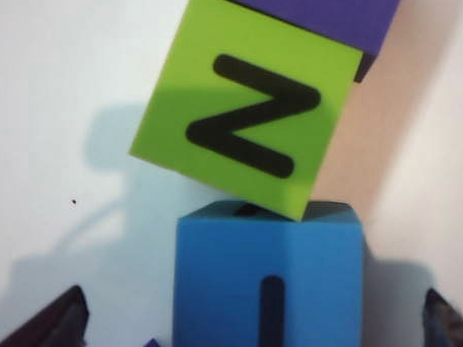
**Question:** Could you work out how far sideways the hand needs to shift to line up with the blue block at (x=269, y=286) (millimeters)?
**Answer:** 2 mm right

